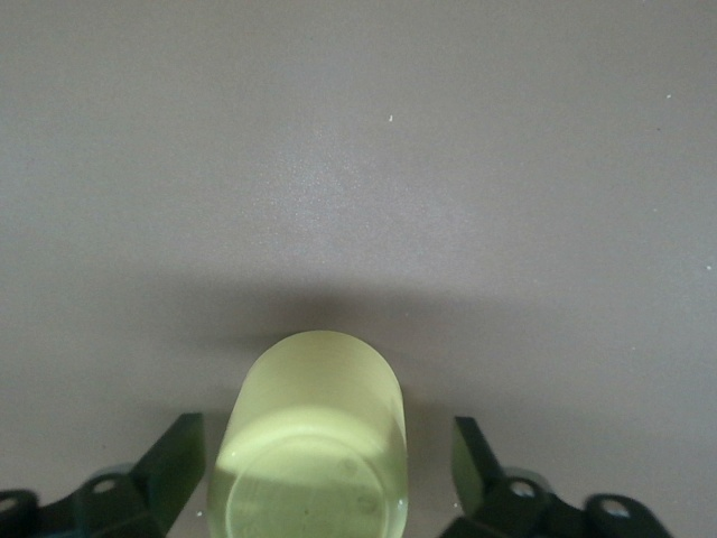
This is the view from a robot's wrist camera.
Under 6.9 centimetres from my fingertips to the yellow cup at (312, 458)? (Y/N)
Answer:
Y
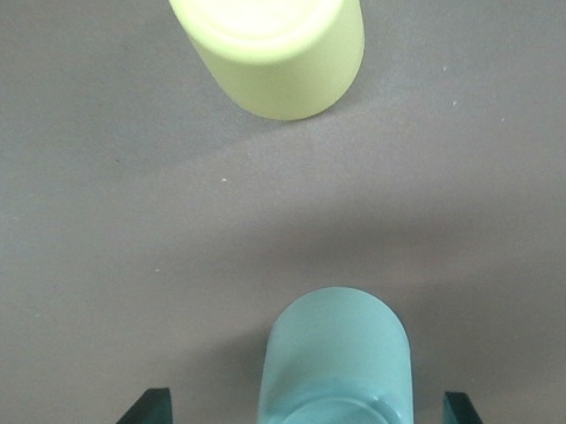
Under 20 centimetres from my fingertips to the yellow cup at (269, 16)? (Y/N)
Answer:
Y
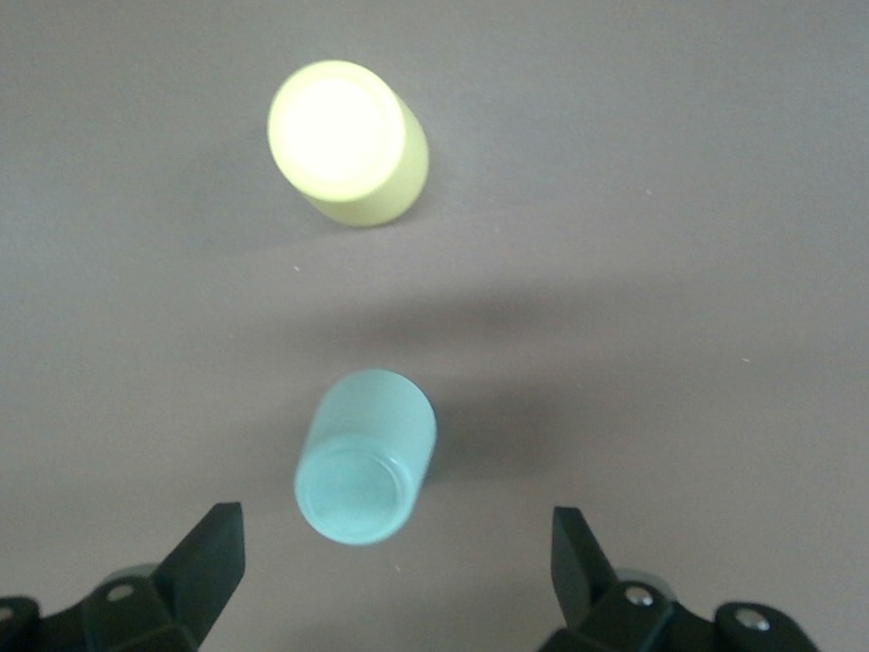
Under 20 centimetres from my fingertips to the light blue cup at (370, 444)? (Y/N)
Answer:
Y
